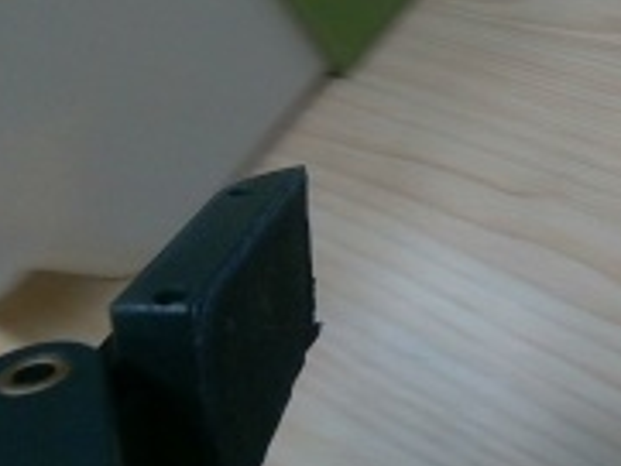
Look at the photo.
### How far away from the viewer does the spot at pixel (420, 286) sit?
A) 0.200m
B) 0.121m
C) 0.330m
A)

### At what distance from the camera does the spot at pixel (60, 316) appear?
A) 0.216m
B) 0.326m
A)

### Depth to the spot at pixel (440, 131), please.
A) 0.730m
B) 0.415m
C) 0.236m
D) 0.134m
C)

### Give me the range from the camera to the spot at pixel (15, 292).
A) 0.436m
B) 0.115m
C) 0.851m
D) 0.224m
D)

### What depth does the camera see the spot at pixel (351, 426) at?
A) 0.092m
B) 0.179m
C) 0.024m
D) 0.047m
B)

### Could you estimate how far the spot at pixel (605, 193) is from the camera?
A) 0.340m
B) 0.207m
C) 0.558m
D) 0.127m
B)

